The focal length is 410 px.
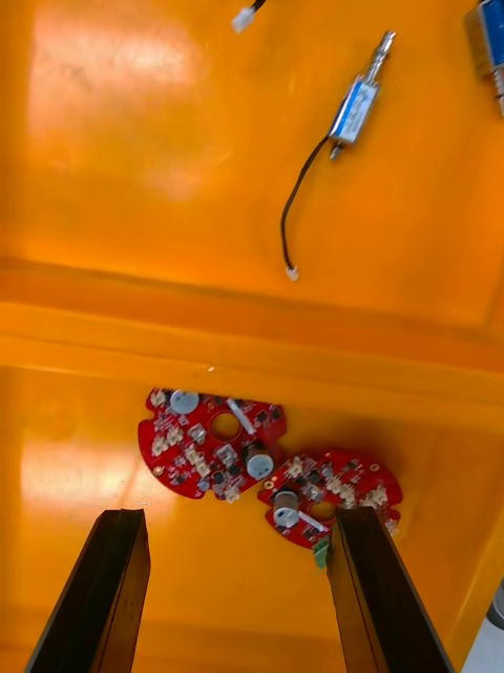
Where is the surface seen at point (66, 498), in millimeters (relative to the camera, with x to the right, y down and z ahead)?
(-121, 118, 281)

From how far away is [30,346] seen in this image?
7.17 inches

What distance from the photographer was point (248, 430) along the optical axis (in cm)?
25.9

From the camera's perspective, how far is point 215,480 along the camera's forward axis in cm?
26.2

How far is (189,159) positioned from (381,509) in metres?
0.25

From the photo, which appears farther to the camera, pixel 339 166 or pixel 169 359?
pixel 339 166

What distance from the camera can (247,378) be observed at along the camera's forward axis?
0.613 ft

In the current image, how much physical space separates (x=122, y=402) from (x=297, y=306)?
0.12m

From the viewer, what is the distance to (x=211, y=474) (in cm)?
26.4

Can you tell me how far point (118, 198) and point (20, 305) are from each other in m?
0.08

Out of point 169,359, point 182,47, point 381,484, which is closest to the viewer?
point 169,359

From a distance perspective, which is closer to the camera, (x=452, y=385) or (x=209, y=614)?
(x=452, y=385)

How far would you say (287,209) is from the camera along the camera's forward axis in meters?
0.22

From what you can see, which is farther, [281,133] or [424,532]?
[424,532]

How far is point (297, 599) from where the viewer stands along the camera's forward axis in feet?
1.02

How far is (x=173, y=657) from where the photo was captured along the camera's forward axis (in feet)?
1.07

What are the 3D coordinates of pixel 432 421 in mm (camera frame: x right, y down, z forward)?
(89, 44, 192)

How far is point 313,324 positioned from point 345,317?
3.3 cm

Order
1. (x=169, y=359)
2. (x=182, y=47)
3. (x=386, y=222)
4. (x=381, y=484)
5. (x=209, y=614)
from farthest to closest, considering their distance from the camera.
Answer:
(x=209, y=614) → (x=381, y=484) → (x=386, y=222) → (x=182, y=47) → (x=169, y=359)

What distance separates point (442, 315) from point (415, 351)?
0.06m

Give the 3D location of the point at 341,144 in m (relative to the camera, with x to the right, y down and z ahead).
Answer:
(0.051, -0.094, 0.212)

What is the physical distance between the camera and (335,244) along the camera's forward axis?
0.766ft

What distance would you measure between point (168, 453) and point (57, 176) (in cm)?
17.4
